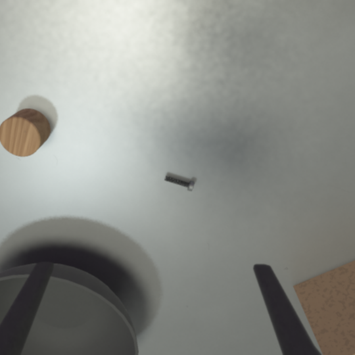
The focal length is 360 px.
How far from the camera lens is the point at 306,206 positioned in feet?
1.124

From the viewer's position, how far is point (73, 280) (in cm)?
30.3

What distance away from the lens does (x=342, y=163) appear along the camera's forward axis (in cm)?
32.5

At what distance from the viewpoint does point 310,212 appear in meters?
0.345

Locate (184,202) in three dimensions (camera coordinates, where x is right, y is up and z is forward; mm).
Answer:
(7, -24, 339)

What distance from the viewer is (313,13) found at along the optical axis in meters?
0.273

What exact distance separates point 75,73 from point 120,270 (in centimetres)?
19.9

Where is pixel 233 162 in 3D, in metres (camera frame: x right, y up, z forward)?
(0.049, 0.013, 0.323)

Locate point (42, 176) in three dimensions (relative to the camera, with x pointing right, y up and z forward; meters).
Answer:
(-0.124, 0.000, 0.326)

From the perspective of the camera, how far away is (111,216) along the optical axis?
1.131 ft

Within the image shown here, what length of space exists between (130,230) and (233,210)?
101 mm

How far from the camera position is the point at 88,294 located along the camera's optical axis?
380mm

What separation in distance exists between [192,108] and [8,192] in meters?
0.187

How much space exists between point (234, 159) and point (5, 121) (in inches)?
7.52

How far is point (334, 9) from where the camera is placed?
0.272m

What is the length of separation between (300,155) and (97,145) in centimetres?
17.9

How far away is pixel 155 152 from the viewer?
0.318m
